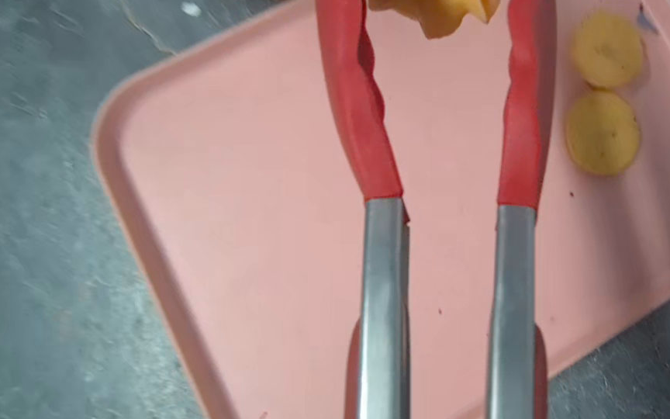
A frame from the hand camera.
- Give me the depth of the tray @ (236, 226).
- 28.0 centimeters
- The spot at pixel (653, 393) further away than the spot at pixel (98, 87)?
- no
- How far would I have to move to get from the spot at pixel (658, 313) to the tray @ (236, 226) in a straight line?
- 22.5 centimeters
